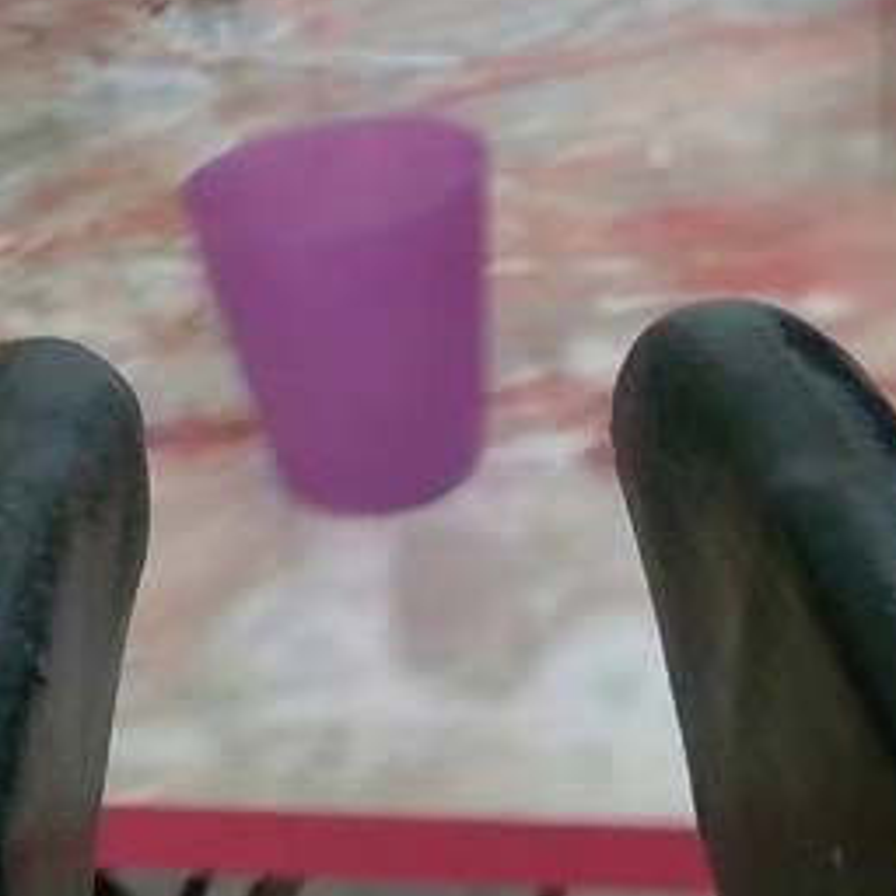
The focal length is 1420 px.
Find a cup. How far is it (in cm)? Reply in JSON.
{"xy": [348, 313], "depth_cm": 31.7}
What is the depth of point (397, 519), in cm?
35.0
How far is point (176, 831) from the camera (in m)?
0.277
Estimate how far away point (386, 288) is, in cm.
31.4
